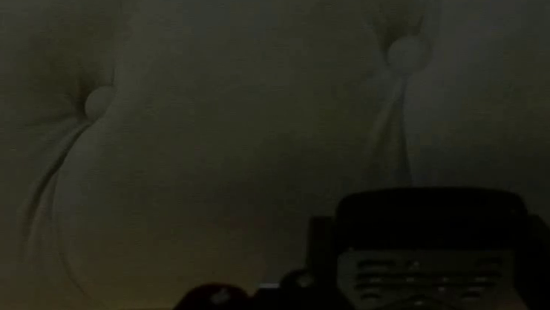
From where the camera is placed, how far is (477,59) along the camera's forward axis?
0.211 m

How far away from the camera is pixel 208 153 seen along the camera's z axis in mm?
242

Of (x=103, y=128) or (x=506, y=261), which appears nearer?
(x=506, y=261)

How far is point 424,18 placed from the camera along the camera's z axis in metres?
0.231

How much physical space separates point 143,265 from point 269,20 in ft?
0.411

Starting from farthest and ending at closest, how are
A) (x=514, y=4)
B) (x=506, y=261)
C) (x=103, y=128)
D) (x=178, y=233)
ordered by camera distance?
1. (x=103, y=128)
2. (x=178, y=233)
3. (x=514, y=4)
4. (x=506, y=261)

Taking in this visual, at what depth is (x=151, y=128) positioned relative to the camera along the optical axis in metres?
0.258

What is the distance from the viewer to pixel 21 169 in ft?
0.915

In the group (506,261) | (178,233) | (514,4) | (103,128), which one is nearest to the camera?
(506,261)

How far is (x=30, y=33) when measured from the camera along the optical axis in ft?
1.043

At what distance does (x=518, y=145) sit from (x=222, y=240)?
0.126m

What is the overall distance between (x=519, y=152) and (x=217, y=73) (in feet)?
0.448

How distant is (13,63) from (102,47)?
0.053 metres

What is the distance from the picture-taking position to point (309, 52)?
0.243 metres

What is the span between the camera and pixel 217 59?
0.259m

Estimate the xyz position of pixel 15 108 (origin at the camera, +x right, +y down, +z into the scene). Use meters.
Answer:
(-0.133, -0.023, 0.297)

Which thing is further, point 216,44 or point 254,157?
point 216,44

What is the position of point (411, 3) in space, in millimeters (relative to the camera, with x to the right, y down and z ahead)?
(60, -66, 237)

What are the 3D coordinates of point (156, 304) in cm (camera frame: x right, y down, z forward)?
(-5.5, 7.1, 26.2)

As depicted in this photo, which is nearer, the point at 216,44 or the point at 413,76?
the point at 413,76

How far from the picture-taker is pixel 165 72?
10.56 inches

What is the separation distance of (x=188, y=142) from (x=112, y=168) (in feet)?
0.128

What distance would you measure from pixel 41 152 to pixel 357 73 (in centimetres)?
15.9
